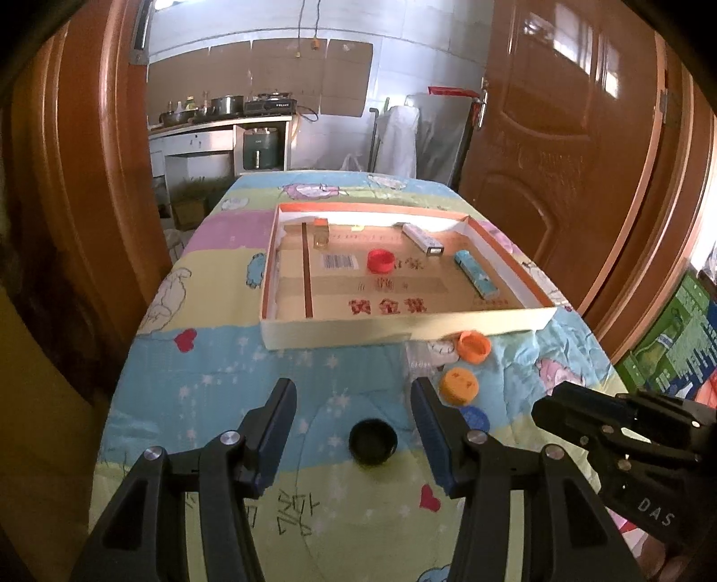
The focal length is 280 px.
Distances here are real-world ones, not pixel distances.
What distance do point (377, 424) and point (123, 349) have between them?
0.233m

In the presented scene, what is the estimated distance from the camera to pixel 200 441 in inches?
5.63

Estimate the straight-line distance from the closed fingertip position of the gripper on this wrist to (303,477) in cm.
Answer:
7.2

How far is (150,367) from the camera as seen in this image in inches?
6.82

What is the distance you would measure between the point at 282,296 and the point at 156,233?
0.557 ft

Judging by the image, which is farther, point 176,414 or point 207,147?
point 207,147

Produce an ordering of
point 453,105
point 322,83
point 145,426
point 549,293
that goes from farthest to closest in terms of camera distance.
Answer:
point 322,83, point 453,105, point 549,293, point 145,426

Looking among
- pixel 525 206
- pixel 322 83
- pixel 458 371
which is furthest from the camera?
pixel 322 83

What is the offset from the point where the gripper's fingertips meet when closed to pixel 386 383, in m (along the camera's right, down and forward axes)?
(0.023, 0.018, 0.069)

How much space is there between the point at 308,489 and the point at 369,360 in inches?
4.30

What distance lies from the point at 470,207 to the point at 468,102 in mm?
894

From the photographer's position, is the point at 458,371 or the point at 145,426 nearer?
the point at 145,426

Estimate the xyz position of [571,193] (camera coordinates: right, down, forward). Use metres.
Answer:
(0.557, -0.309, 0.495)

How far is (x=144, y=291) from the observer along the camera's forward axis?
22.4 centimetres

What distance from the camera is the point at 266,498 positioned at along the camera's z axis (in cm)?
12.7

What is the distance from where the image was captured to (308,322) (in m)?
0.192

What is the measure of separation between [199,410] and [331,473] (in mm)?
98

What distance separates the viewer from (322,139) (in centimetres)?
177.1

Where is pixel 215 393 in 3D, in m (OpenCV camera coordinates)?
(-0.099, 0.057, 0.171)

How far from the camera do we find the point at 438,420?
86mm

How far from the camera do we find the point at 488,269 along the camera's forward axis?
0.338 m

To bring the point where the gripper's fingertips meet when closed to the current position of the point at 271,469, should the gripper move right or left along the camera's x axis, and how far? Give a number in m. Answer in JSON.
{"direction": "left", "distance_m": 0.027}

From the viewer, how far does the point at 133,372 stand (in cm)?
16.5

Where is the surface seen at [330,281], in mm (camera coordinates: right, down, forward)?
(-25, -31, 273)

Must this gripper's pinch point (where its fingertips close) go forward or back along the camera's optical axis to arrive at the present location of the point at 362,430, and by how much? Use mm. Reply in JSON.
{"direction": "forward", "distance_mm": 30}

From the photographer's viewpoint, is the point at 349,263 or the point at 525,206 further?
the point at 525,206

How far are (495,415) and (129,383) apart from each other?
0.953ft
